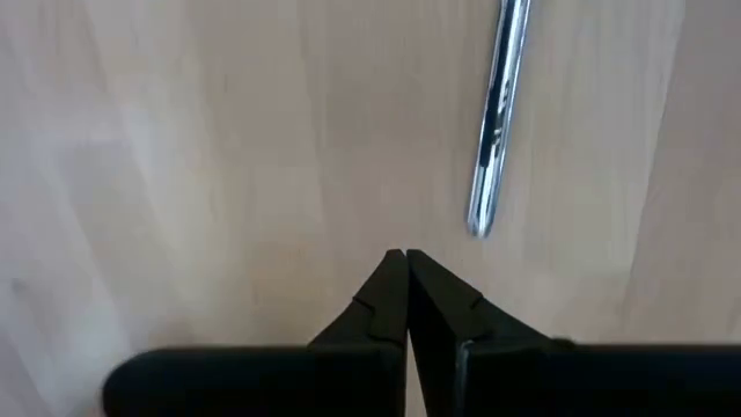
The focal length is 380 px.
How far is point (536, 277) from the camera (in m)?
0.18
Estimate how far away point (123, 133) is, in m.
0.18
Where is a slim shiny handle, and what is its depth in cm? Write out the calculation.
Pixel: (482, 225)
Edges: (483, 115), (511, 119)
Size in the image = √((511 - 483)² + (119 - 115)²) = 28 px
Real size ≈ 1.2 cm
Depth = focal length · real size / size in the image = 380 · 1.2 / 28 = 16.3 cm
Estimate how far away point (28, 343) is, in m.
0.25
